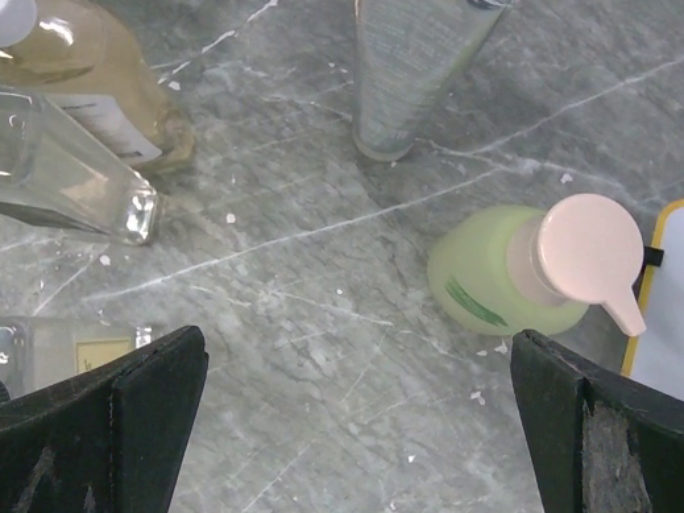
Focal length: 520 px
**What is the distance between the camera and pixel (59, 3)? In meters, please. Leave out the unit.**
0.252

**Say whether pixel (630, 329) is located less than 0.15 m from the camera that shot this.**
no

